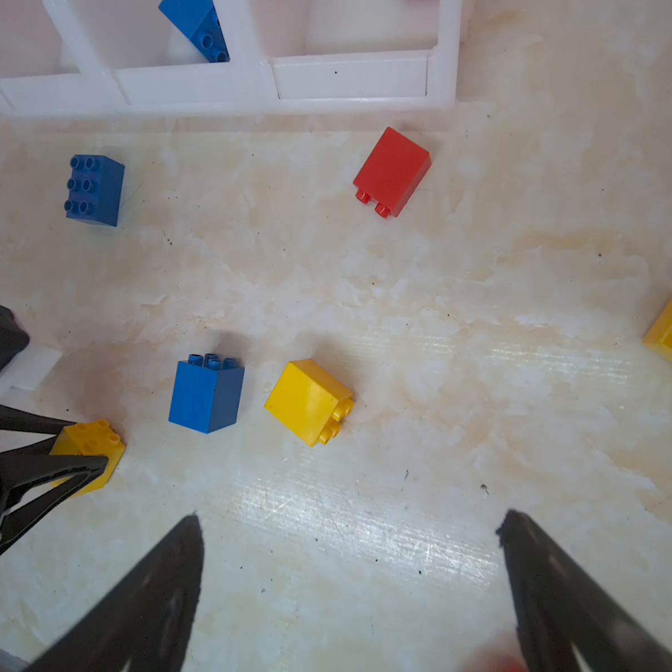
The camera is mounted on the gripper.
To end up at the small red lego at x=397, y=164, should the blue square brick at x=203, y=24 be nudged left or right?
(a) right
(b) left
(a)
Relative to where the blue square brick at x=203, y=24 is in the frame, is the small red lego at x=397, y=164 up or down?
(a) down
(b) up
(a)
